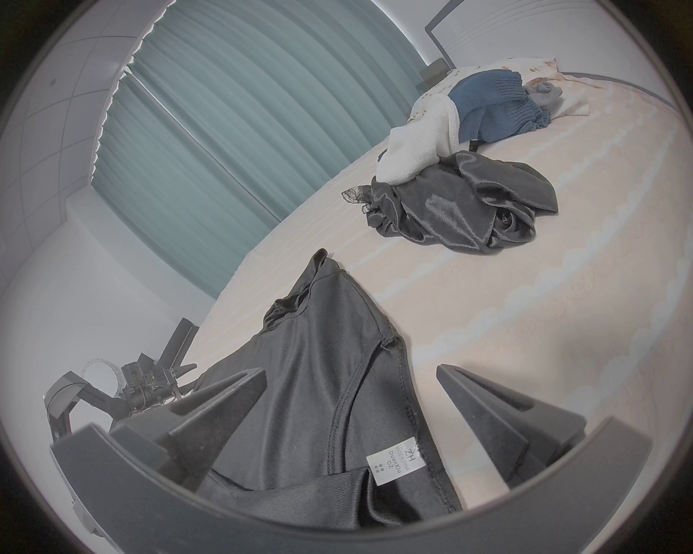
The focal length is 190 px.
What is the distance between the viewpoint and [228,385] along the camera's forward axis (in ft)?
0.22

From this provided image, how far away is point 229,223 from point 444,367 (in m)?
2.01

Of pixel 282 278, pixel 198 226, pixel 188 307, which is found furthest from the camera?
pixel 188 307

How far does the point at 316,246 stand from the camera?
423 millimetres

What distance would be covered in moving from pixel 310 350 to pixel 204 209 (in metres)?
2.00

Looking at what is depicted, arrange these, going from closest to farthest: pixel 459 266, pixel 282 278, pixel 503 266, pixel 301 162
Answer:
pixel 503 266
pixel 459 266
pixel 282 278
pixel 301 162

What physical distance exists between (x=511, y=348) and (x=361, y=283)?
16.8 cm

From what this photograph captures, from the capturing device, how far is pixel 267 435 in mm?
148

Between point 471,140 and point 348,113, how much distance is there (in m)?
1.29

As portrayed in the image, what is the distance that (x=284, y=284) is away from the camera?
403mm

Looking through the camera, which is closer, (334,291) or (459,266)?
(459,266)

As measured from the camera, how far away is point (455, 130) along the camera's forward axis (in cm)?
19.2

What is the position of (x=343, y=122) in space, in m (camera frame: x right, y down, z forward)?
(-0.020, -1.112, 1.116)

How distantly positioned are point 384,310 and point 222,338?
0.54 metres

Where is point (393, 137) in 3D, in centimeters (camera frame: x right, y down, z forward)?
(6.8, -20.3, 22.9)

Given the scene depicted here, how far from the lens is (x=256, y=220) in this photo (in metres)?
1.60

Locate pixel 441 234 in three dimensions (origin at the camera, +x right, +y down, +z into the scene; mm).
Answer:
(92, -41, 166)

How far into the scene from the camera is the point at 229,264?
1935 millimetres

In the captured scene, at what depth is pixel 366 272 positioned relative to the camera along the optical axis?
9.32 inches

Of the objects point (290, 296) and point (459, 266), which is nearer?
point (459, 266)

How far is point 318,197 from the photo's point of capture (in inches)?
35.87

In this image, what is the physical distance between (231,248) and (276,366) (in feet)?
6.50

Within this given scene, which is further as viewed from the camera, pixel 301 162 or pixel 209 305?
pixel 209 305
